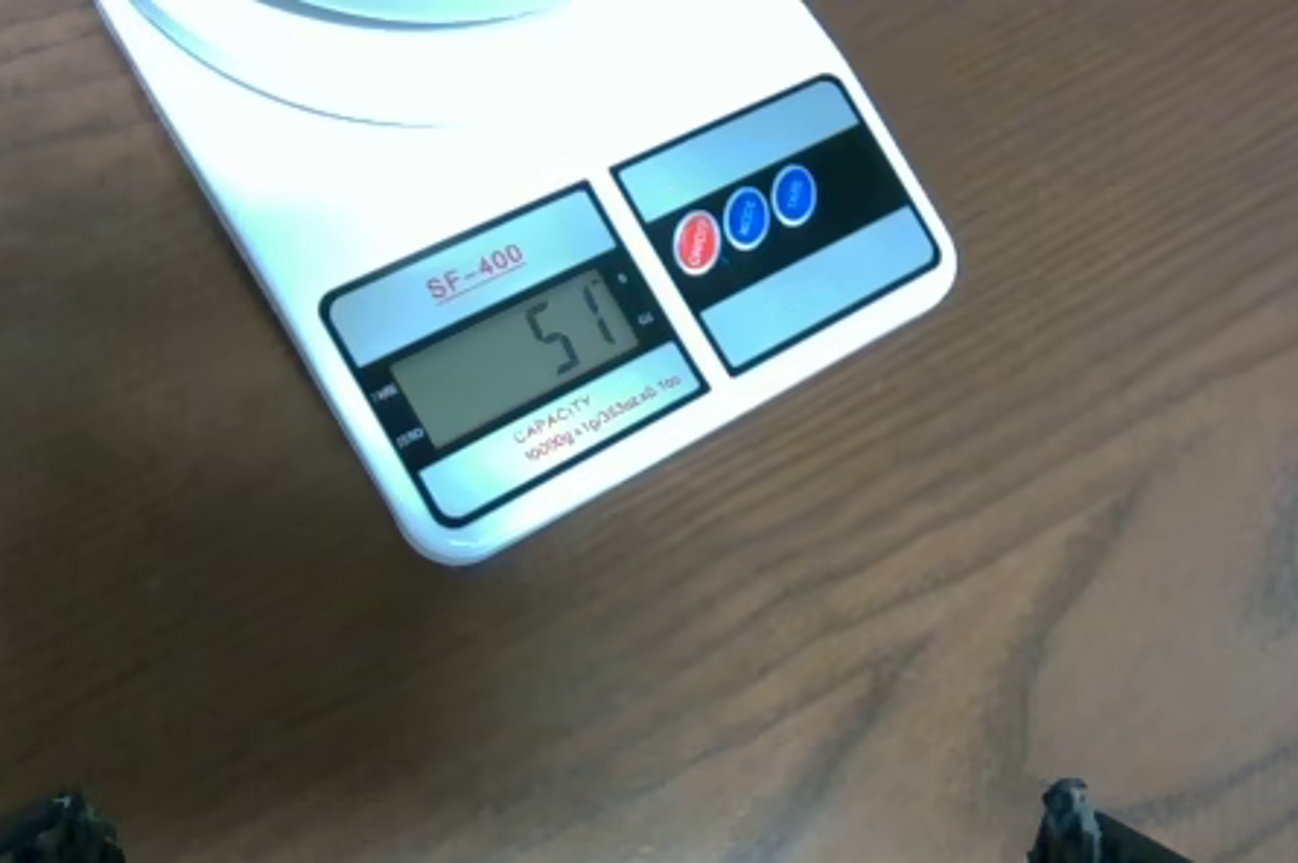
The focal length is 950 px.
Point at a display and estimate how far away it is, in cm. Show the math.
Position in the image: (561, 333)
Endpoints: (415, 407), (618, 303)
Size in the image = √((618 − 415)² + (407 − 303)²) = 228 px
True size ≈ 5.0 cm
Distance = focal length × true size / size in the image = 950 × 5.0 / 228 = 20.8 cm
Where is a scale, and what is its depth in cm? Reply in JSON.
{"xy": [581, 220], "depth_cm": 21.0}
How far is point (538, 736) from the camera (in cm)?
19.7
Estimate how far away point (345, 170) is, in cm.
20.1
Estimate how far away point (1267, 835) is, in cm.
21.7
